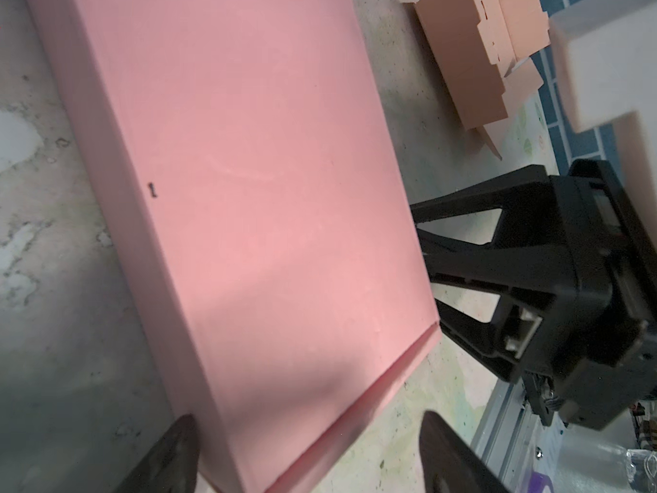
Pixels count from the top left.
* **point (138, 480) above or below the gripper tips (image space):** Below.
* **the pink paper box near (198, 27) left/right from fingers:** Left: 2.9 cm.
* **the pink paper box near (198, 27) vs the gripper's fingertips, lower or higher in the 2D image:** Higher.
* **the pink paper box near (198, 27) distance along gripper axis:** 4.5 cm.
